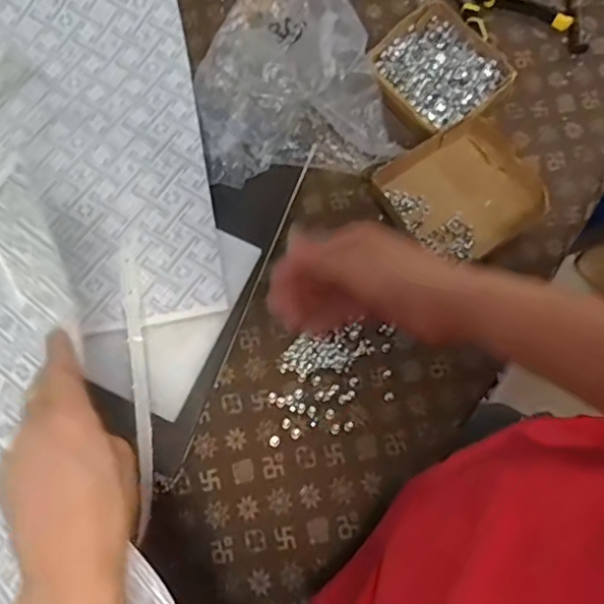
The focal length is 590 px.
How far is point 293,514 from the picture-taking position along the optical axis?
603mm

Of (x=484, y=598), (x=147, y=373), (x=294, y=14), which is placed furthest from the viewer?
(x=294, y=14)

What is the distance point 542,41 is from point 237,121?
0.387 meters

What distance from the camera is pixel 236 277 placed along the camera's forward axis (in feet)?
2.050

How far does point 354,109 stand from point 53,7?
1.236ft

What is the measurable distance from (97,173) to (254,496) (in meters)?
0.383

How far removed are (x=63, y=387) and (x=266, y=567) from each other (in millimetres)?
331

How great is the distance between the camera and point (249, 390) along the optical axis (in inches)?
24.69

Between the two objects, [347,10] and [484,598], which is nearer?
[484,598]

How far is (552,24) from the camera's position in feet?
2.354

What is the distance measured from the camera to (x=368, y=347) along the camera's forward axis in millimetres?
638

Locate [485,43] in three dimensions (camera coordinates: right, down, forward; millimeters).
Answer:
(215, -303, 691)

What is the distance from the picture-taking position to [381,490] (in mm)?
604

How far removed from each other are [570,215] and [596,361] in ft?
1.098

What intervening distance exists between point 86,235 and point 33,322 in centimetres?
18.4

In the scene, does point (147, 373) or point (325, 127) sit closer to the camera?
point (147, 373)

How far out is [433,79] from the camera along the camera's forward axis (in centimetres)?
67.8

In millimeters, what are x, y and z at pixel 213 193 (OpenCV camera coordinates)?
(-98, -119, 644)

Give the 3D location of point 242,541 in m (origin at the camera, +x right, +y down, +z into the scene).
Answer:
(-0.059, 0.236, 0.596)

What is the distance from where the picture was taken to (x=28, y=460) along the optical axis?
0.338 meters

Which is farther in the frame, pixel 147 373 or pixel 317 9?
pixel 317 9

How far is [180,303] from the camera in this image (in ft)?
2.024

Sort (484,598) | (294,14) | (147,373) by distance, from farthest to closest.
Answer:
(294,14), (147,373), (484,598)
